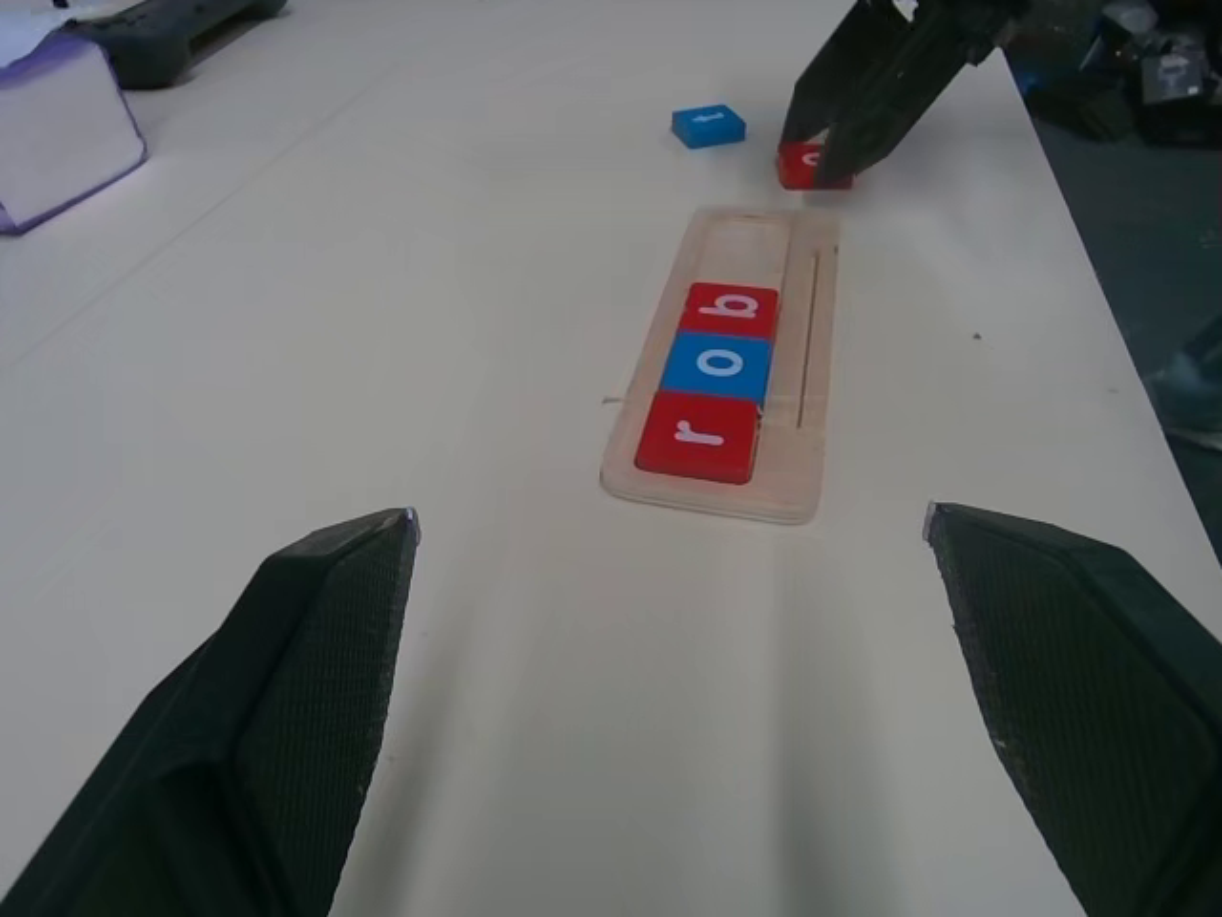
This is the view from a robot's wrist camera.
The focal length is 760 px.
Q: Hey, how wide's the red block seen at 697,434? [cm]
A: about 3.1 centimeters
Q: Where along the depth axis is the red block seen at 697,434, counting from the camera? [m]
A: about 0.205 meters
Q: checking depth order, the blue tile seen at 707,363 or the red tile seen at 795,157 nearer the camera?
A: the blue tile
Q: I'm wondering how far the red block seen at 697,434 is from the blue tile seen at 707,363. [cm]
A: about 3.3 centimeters
